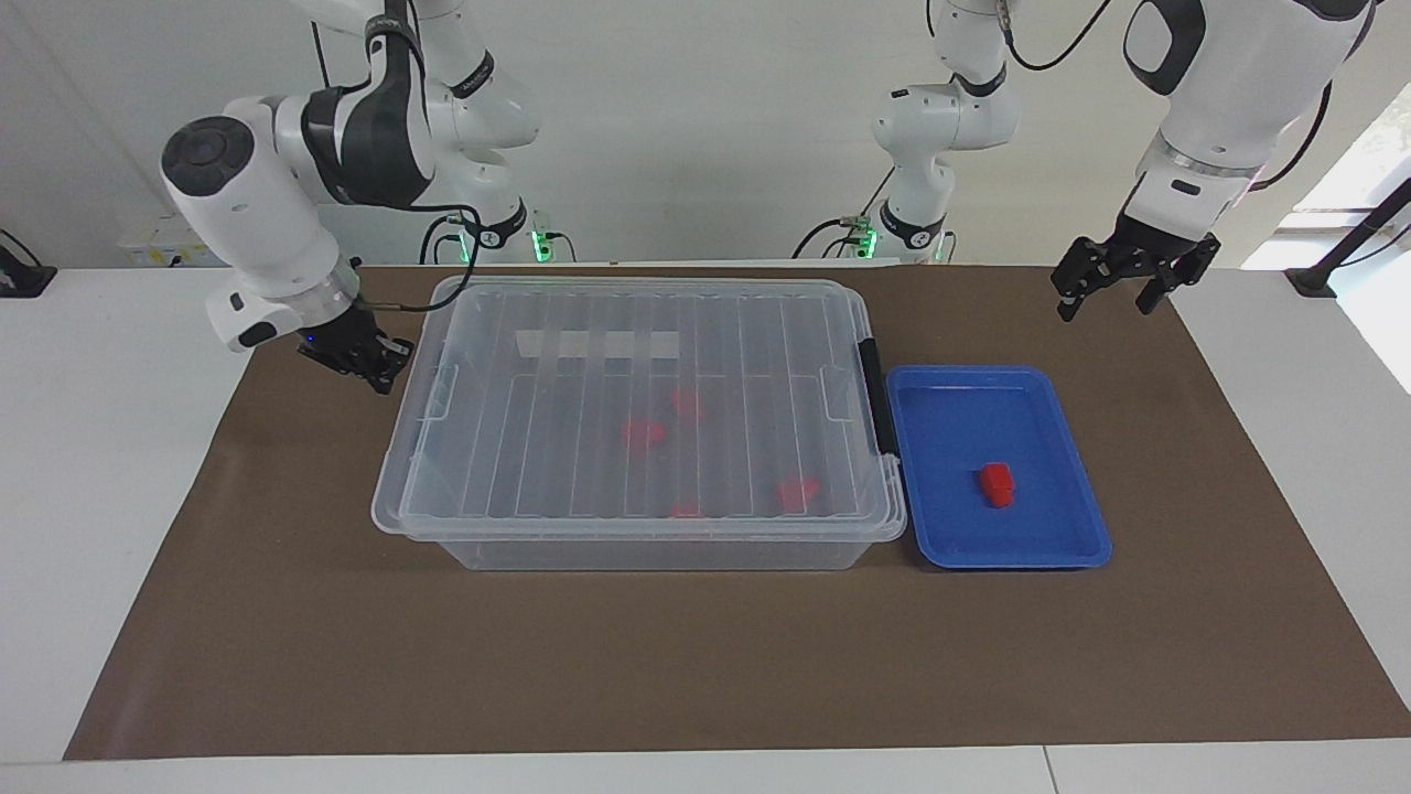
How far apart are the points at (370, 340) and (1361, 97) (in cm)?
236.5
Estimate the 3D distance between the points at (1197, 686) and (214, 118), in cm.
118.4
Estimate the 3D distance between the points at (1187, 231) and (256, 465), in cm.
116.1
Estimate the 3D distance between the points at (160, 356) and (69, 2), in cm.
93.2
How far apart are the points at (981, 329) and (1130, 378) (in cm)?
24.7
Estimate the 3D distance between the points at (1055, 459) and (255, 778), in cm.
110.9
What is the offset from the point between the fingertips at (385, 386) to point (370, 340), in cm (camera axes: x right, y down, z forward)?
3.6, -4.7, -10.8
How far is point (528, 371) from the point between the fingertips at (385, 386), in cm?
17.0
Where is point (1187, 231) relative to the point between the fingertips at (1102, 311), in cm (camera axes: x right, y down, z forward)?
-4.3, -4.2, -19.3
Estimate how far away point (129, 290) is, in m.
1.181
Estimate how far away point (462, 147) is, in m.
1.133
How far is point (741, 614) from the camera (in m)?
0.878
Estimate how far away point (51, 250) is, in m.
1.911
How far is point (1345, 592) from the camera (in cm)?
91.7
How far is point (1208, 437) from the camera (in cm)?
105.3
